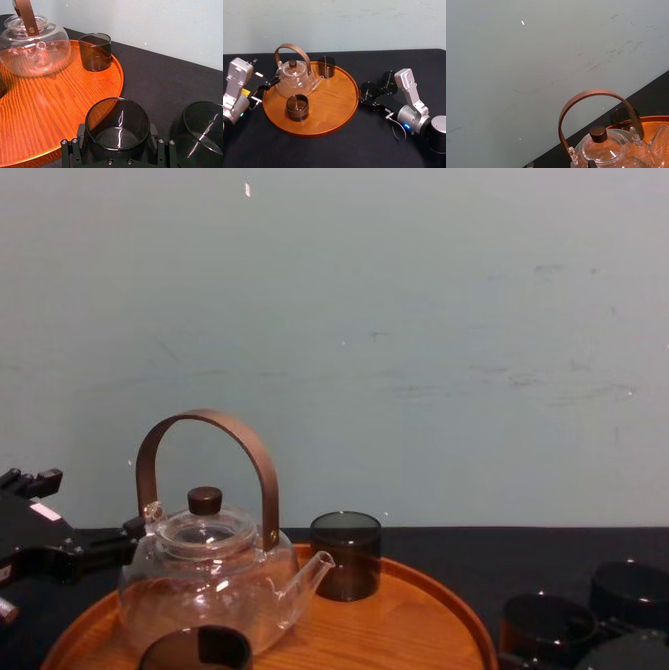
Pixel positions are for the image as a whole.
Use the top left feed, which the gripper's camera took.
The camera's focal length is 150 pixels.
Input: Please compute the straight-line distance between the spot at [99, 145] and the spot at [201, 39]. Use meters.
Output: 0.317
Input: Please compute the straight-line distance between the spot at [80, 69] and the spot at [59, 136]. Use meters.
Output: 0.159
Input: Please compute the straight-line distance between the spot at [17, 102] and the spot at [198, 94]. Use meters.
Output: 0.313
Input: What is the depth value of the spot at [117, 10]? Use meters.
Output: 0.405
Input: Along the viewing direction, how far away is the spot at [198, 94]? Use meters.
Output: 0.265
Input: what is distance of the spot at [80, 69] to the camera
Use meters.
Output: 0.324
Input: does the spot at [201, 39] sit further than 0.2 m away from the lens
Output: Yep.
